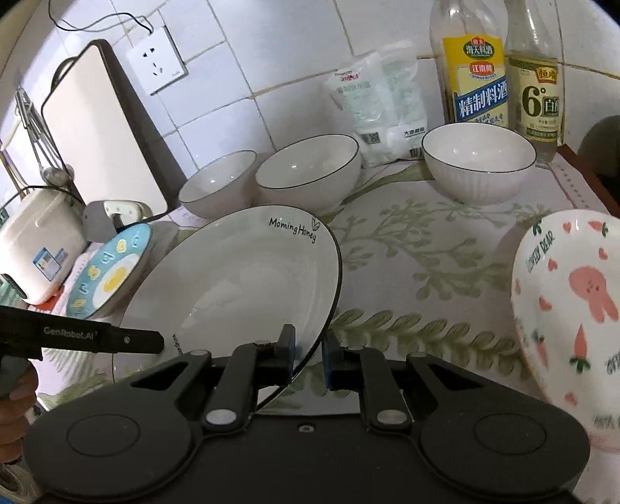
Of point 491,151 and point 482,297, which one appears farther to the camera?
point 491,151

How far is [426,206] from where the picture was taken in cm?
29.6

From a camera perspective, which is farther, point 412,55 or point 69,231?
point 69,231

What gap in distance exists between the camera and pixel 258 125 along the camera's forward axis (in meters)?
0.390

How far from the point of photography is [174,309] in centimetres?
21.7

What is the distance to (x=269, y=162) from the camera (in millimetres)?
336

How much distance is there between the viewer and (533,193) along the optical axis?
0.831 feet

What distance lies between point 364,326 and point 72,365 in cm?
45.0

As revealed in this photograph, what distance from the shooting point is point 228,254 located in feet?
0.773

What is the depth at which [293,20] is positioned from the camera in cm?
25.7

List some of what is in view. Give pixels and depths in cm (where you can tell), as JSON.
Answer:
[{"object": "cutting board", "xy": [101, 132], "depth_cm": 37.1}, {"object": "rice cooker", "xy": [39, 240]}, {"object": "white bag", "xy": [380, 105], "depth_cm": 29.8}, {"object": "pink rabbit plate", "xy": [574, 299]}]

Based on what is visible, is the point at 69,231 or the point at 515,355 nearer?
the point at 515,355

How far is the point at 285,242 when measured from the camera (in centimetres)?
21.8

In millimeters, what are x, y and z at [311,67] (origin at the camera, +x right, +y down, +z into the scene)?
(9, -262, 309)

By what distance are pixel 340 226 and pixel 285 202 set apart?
2.72 inches

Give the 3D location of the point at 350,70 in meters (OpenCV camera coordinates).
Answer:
(0.057, -0.244, 0.292)

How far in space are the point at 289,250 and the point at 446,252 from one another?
0.494 feet

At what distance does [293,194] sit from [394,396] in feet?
0.790
